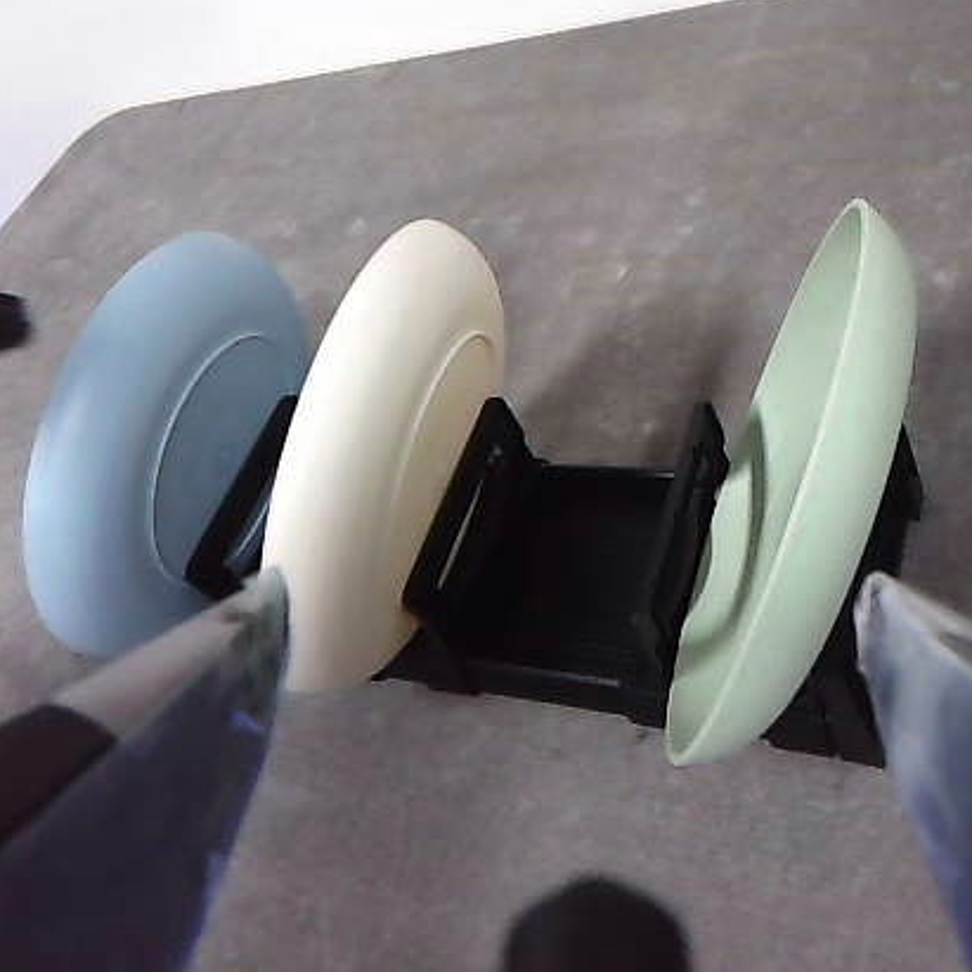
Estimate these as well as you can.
Would the blue plate seen at <126, 431> appear on the left or right if this photo were shown mirrored? right
Would cropping away the right half of the photo leave the part of the blue plate seen at <126, 431> in it? yes
